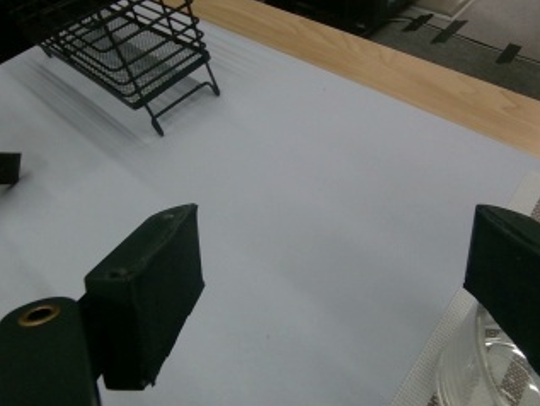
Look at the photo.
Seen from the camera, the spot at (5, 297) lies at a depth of 249 millimetres.
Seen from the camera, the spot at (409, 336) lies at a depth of 192 millimetres.
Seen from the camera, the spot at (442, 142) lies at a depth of 264 millimetres.
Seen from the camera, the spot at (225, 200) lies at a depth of 265 millimetres.
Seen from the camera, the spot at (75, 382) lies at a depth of 52 millimetres.
